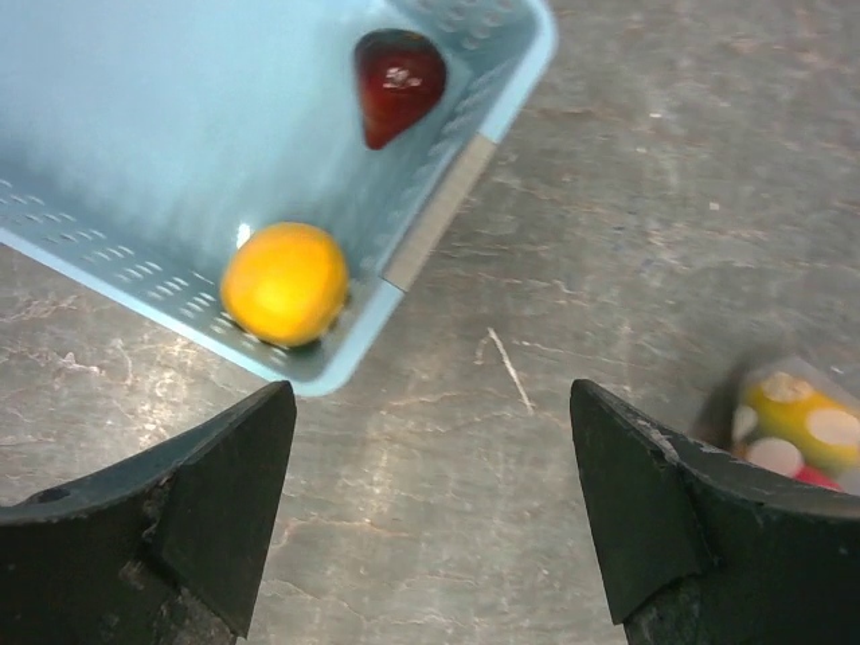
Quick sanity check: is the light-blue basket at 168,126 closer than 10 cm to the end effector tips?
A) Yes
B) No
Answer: B
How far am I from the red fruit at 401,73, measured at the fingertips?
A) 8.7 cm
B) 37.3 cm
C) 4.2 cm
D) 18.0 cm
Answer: D
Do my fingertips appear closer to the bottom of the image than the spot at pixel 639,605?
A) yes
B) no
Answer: B
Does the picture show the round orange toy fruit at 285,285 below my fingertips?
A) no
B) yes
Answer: A
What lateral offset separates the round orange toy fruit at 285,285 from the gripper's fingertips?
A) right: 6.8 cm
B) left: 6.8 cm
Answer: B
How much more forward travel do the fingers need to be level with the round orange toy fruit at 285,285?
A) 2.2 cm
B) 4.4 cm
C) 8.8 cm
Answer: C
